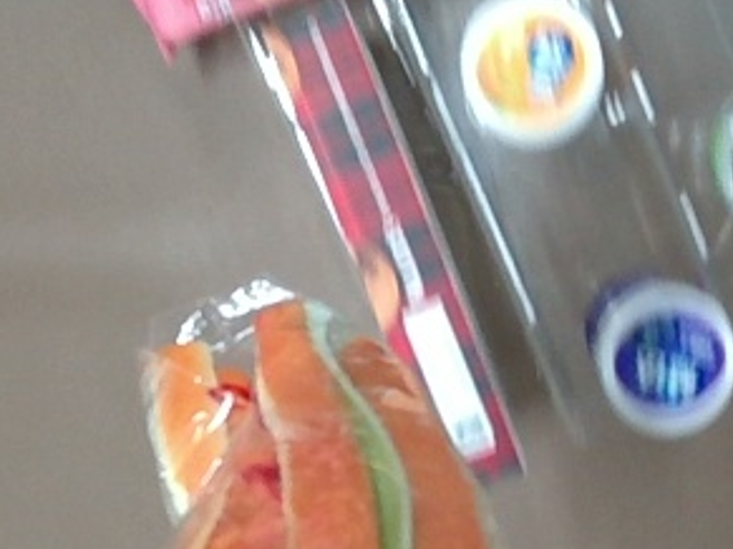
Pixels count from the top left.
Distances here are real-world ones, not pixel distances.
1. How much is the distance from pixel (474, 192) to pixel (180, 200)? Reply in plain English.
The segment joining pixel (474, 192) and pixel (180, 200) has a length of 17.4 cm.
2. Give the depth of pixel (474, 192) relative to the camera. Reply in plain English.
In this image, the depth of pixel (474, 192) is roughly 54.5 cm.
3. Is pixel (232, 452) or pixel (656, 363) the nearer one? Reply in plain English.
Looking at pixel (232, 452) and pixel (656, 363), what sits nearer the lens is pixel (232, 452).
